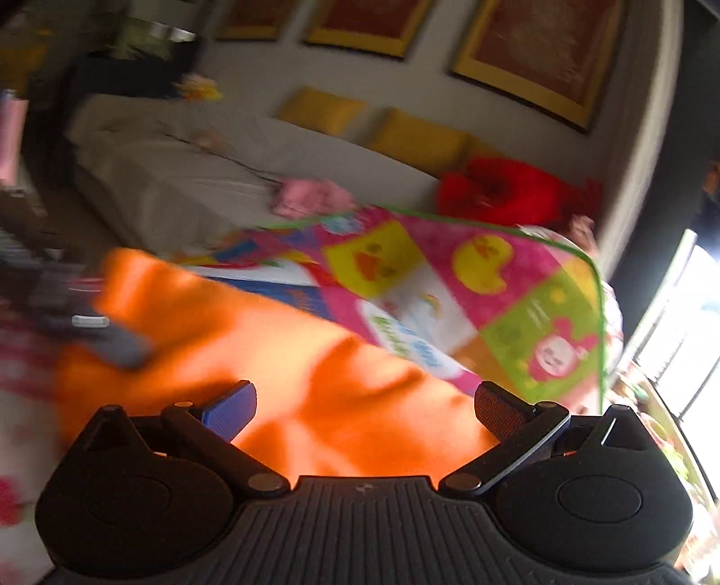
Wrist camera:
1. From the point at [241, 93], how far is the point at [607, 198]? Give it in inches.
80.3
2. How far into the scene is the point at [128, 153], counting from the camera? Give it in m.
1.055
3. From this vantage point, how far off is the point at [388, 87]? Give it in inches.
54.4
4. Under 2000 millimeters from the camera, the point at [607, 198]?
Yes.
